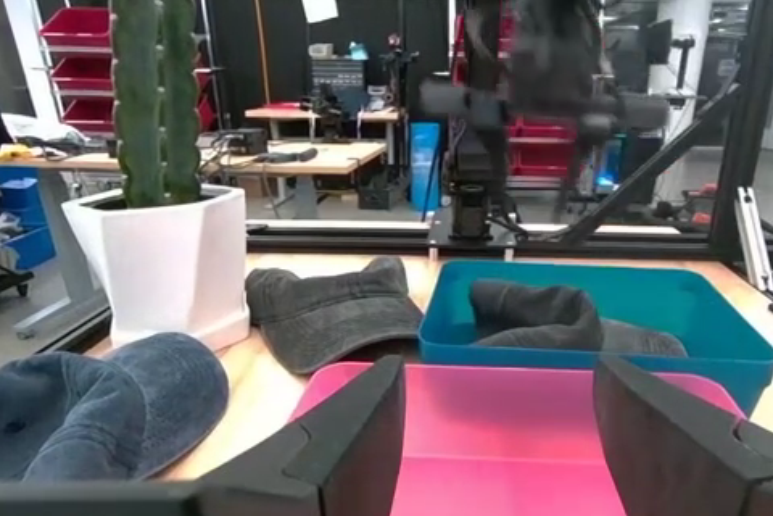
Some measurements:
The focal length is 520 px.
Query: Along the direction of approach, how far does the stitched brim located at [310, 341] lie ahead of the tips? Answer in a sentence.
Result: Along where the gripper points, the separation between its tips and the stitched brim located at [310, 341] is 32.1 centimeters.
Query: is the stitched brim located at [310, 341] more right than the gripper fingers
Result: No
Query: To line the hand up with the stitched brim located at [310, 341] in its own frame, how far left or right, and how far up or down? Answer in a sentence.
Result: It's 13.9 centimeters left and 14.2 centimeters down in the gripper's frame.
